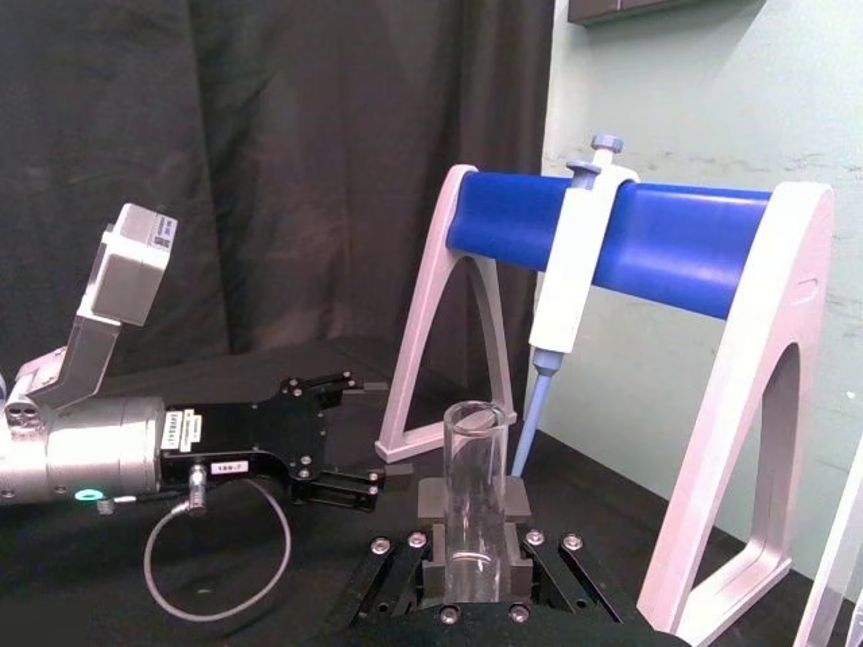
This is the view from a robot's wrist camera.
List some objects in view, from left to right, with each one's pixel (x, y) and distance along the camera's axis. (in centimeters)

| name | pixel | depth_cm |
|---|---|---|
| black curtain | [302, 151] | 73.3 |
| blue and white rack | [755, 262] | 26.2 |

